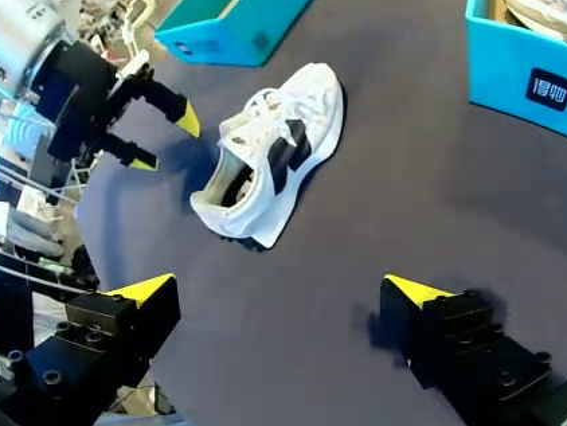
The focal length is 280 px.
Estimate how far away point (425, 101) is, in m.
0.35
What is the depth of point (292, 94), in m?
0.37
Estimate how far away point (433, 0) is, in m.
0.40
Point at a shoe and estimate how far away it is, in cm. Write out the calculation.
Pixel: (286, 129)
Opposite edges: (228, 120), (308, 172)
Apparent size = √((308 − 228)² + (172 − 120)²) = 95 px
Physical size ≈ 12.7 cm
Depth = focal length × physical size ÷ apparent size = 280 × 12.7 ÷ 95 = 37.4 cm
